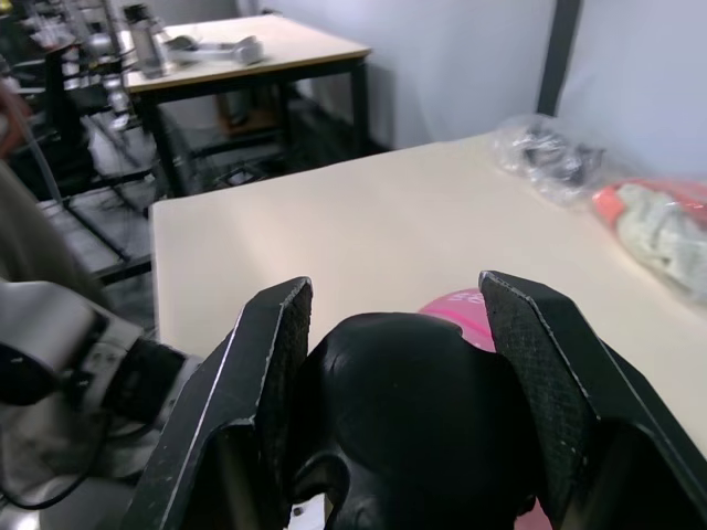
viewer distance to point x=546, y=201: 0.72 m
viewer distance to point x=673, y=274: 0.52 m
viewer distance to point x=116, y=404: 0.32 m
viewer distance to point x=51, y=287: 0.32 m
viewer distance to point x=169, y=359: 0.33 m
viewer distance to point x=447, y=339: 0.08 m
